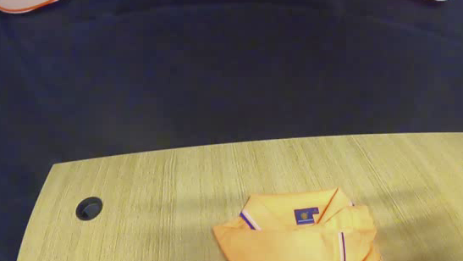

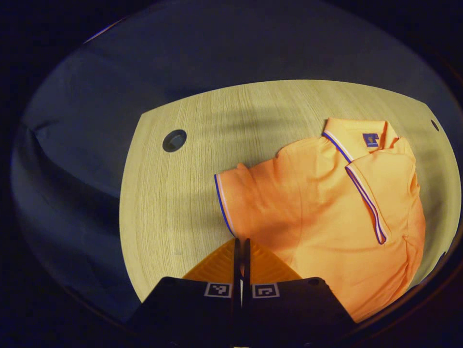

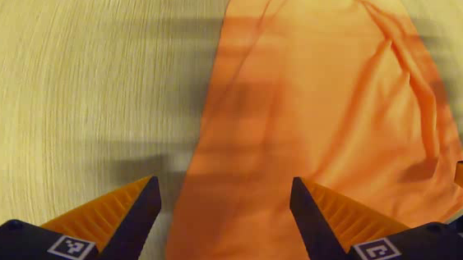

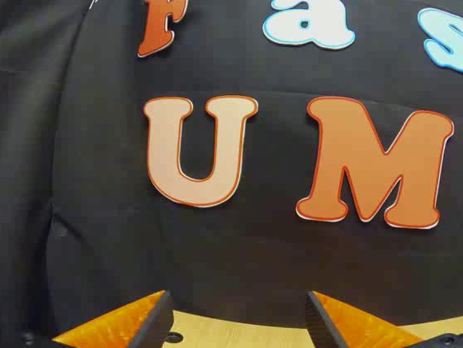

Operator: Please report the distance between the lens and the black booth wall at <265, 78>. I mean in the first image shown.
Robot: 409 millimeters.
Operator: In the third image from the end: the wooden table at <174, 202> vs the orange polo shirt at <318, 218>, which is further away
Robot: The wooden table.
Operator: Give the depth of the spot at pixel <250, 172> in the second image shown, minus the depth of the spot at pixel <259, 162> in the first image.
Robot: -263 millimeters.
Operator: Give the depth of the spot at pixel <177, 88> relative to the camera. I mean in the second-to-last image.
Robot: 246 millimeters.
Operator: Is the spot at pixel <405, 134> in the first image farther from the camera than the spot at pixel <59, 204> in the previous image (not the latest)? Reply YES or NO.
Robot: YES.
